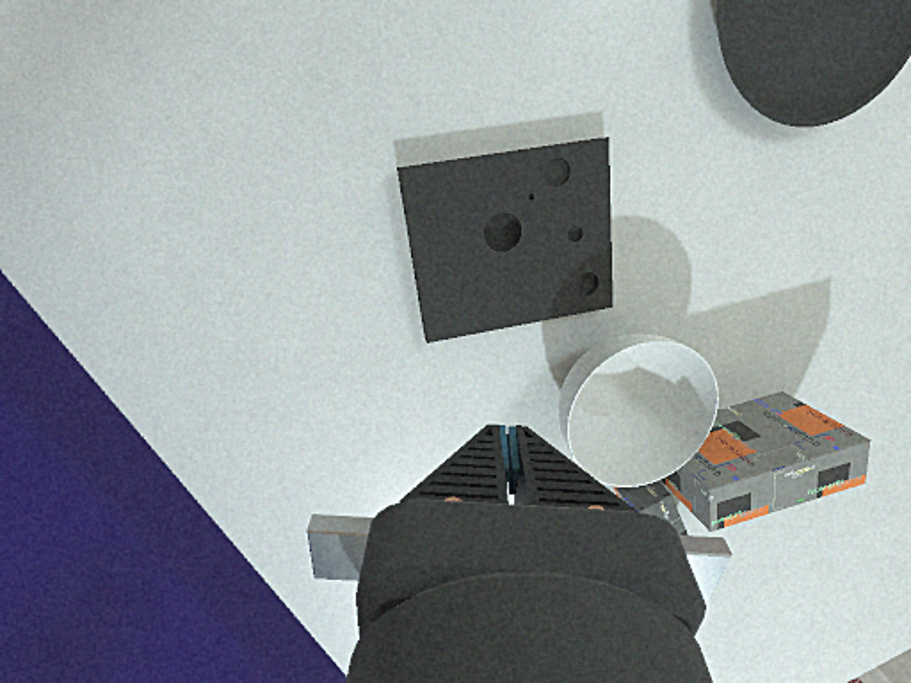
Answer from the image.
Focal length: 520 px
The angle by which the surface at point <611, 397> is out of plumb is 90 degrees.
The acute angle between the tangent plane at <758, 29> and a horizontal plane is 0 degrees.
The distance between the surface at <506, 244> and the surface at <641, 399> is 193 mm.
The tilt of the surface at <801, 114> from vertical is 57 degrees.
